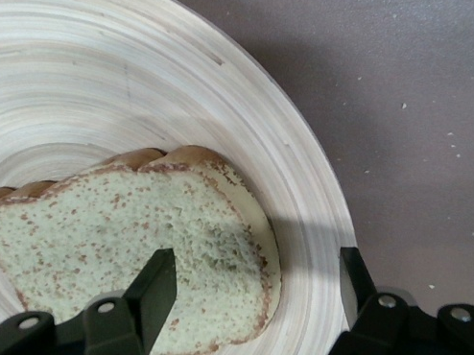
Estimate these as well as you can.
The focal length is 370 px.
How does the arm need to move the fingertips, in the gripper frame, to reach the bread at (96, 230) in metres? Round it. Number only. Positive means right and up and forward. -> (-0.08, 0.01, 0.01)
